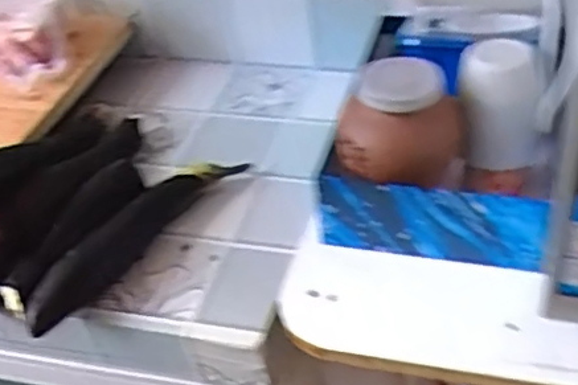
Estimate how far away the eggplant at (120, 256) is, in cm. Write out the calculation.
Endpoints: (28, 330), (219, 164)
Physical size ~ 23.0 cm
Apparent size = sqrt((219 - 28)**2 + (330 - 164)**2) = 253 px
Focal length ~ 750 px
Depth = focal length * physical size / apparent size = 750 * 23.0 / 253 = 68.2 cm
